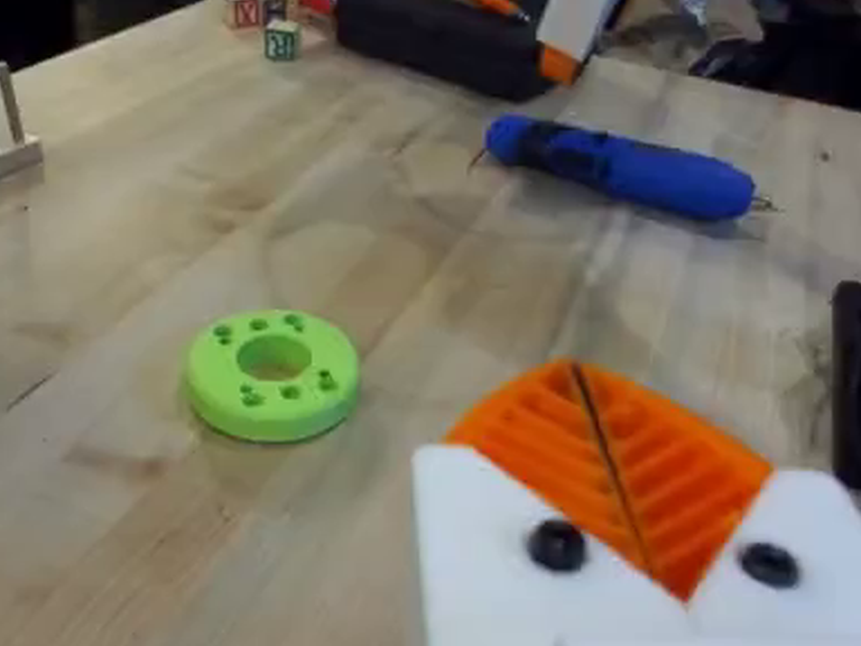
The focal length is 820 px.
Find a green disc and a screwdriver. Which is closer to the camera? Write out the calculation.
Green disc: at (272, 377), depth ≈ 42.6 cm
Screwdriver: at (676, 180), depth ≈ 60.7 cm
Comparison: 42.6 < 60.7
Closer to the camera: green disc
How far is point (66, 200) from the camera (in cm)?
56.5
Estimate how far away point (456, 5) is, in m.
0.799
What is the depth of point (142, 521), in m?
0.353
